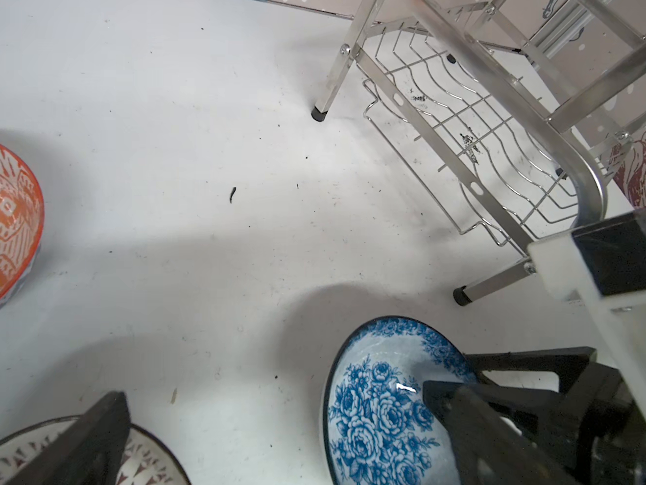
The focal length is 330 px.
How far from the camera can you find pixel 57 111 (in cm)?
24.3

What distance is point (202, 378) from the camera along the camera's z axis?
21.7cm

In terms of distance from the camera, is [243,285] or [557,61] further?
[557,61]

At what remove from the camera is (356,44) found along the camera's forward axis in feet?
0.950

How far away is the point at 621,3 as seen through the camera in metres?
0.598

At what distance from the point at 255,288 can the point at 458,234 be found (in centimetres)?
23.3

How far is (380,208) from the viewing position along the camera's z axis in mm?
344

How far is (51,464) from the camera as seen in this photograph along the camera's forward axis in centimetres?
6.5

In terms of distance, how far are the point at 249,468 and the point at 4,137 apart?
28.0 centimetres

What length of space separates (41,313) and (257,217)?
6.33 inches

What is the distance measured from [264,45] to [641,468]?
0.426 m

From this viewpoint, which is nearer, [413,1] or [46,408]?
[46,408]

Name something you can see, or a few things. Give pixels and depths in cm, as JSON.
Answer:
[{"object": "black-dotted bowl", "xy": [148, 479], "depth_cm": 16.3}]

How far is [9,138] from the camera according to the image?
0.719ft

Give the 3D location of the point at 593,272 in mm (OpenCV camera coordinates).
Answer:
(122, 12, 168)

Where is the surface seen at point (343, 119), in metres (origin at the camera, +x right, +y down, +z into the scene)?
(0.022, -0.133, 0.379)

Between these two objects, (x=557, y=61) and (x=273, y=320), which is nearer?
(x=273, y=320)

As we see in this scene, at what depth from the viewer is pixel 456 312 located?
329 mm
